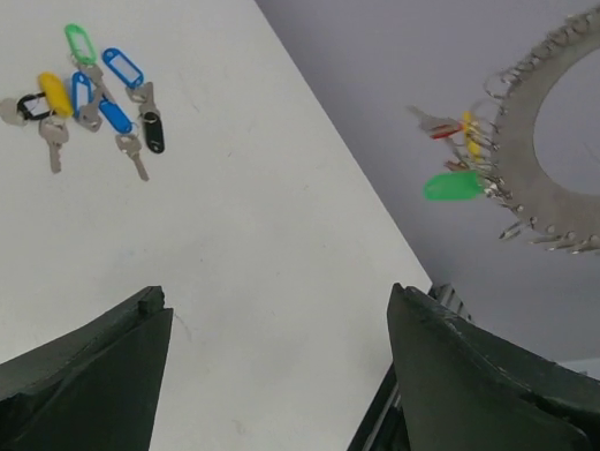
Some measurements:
closest to cam between the spot at (48,356) and the spot at (183,347)?
(A) the spot at (48,356) (B) the spot at (183,347)
A
So which is further, the spot at (172,425) or the spot at (415,111)?
(A) the spot at (415,111) (B) the spot at (172,425)
A
Work out how far the spot at (399,325) is from the camera's viewpoint.
(A) 13.8 centimeters (B) 30.2 centimeters
A
How far does the camera sit from the spot at (63,370)?
(A) 8.1 centimeters (B) 14.5 centimeters
A
Depth reading at the spot at (321,227)?
(A) 68.7 centimeters (B) 34.2 centimeters (C) 138.0 centimeters (D) 17.0 centimeters
A
